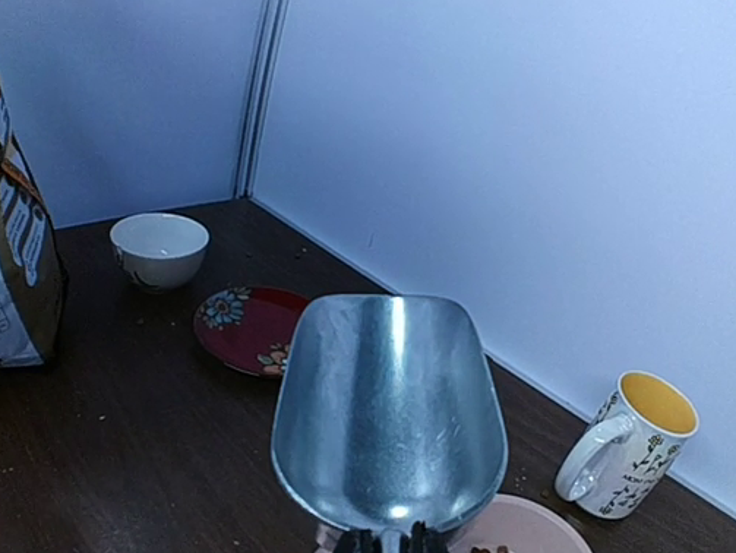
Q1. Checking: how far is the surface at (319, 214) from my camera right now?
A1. 792 millimetres

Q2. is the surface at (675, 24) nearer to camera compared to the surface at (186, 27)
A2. yes

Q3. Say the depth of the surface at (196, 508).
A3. 325 millimetres

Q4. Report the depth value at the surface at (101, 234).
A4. 630 millimetres

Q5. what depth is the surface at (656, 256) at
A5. 470 millimetres

